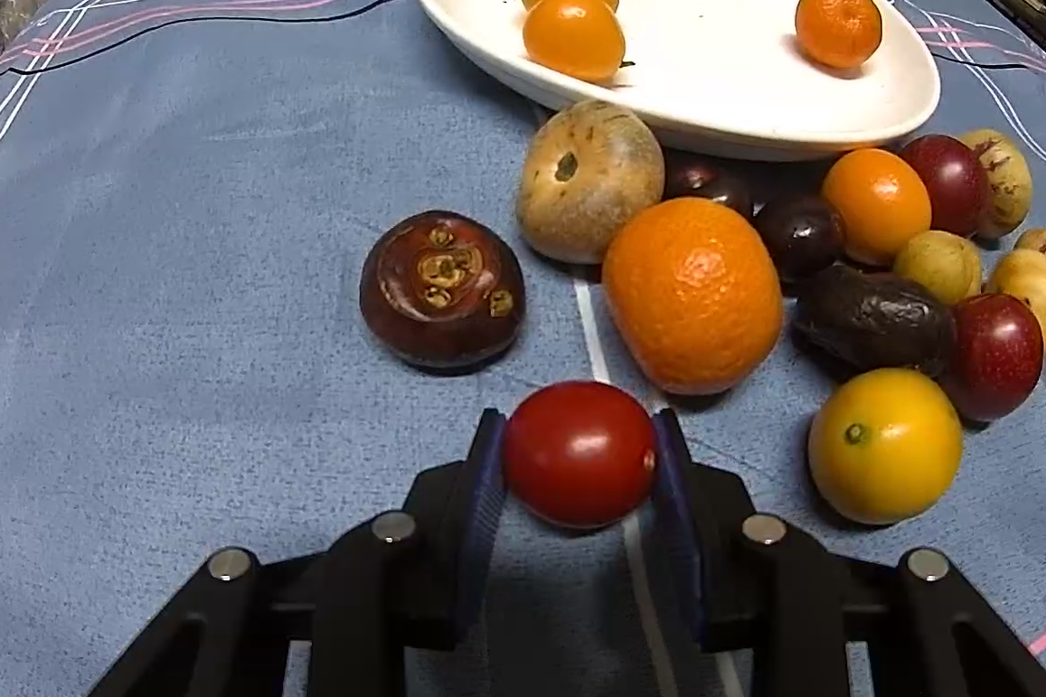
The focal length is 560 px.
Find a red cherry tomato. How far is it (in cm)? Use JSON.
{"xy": [580, 466], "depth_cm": 10.0}
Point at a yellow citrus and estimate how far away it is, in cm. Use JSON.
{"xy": [881, 443], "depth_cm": 10.1}
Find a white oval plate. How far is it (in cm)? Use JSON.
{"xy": [758, 106], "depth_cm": 21.5}
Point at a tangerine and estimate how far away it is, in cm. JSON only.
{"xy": [840, 23], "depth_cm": 21.9}
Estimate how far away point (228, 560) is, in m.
0.063
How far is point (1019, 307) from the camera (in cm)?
12.2
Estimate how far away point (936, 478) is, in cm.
9.9
